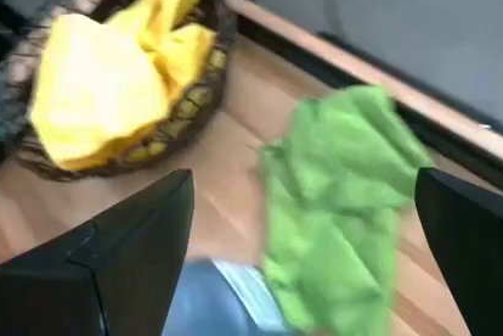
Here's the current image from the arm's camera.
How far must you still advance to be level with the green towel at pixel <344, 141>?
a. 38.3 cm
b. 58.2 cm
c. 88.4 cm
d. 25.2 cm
d.

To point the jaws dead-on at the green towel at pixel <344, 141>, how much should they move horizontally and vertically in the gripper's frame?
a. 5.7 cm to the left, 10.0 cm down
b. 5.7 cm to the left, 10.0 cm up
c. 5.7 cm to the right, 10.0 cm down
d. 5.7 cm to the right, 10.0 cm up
c.

